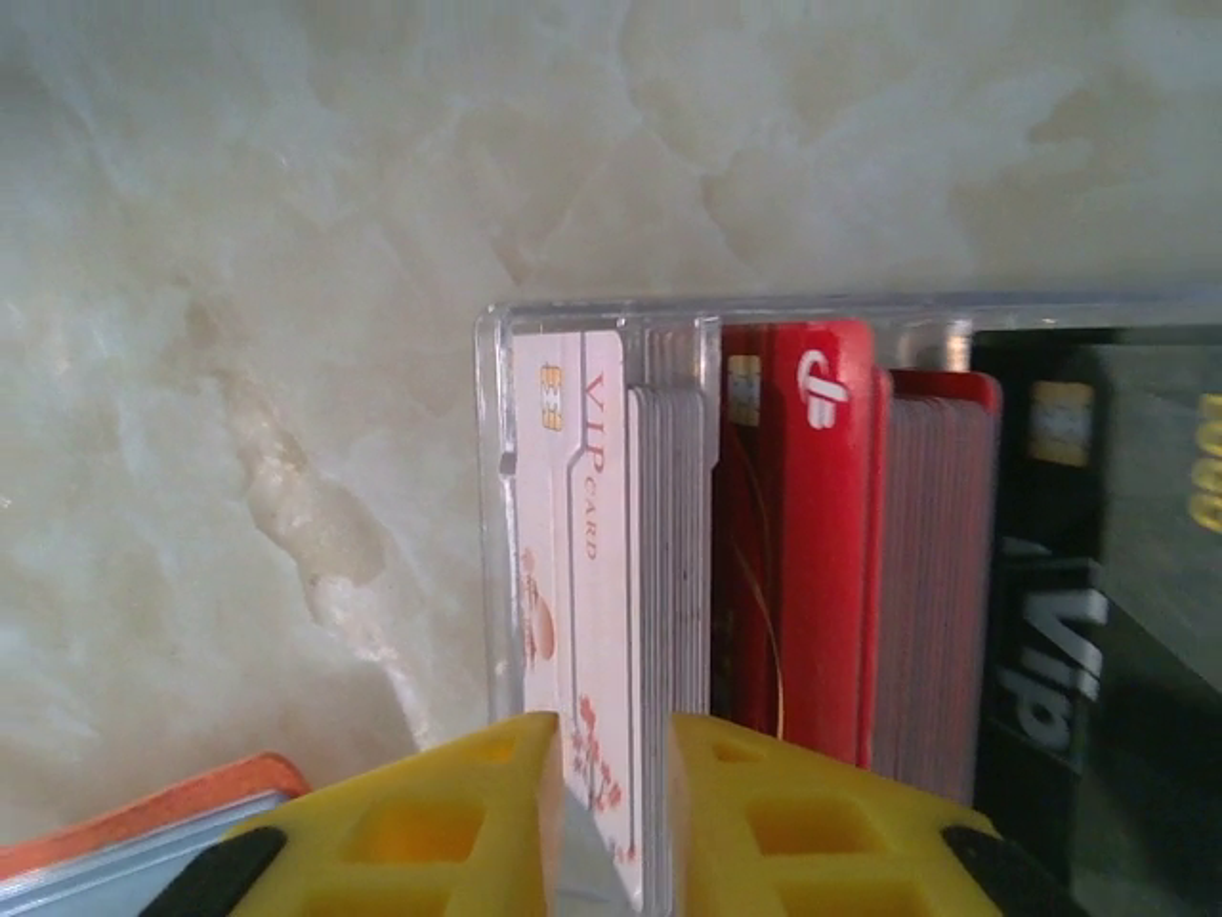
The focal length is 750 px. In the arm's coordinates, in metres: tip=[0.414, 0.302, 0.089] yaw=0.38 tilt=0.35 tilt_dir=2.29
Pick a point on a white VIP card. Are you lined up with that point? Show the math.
White VIP card: pixel (583, 574)
Where the gripper would land: (633, 677)
Offset right in the picture ≈ -0.010 m
Offset up in the picture ≈ 0.014 m
Picture right, in the arm's axes = (cos(yaw), sin(yaw)) = (cos(0.38), sin(0.38)) = (0.929, 0.371)
Picture up, in the arm's axes = (-sin(yaw), cos(yaw)) = (-0.371, 0.929)
Move = offset right × picture right + offset up × picture up = -0.010 × (0.929, 0.371) + 0.014 × (-0.371, 0.929) = (-0.014, 0.009) m
Goal = tip + move = (0.414, 0.302) + (-0.014, 0.009) = (0.400, 0.311) m
Length of the move = √((-0.014)² + 0.009²) = 0.017 m
Lined up (within 0.02 m)? 0.017 < 0.02, so yes
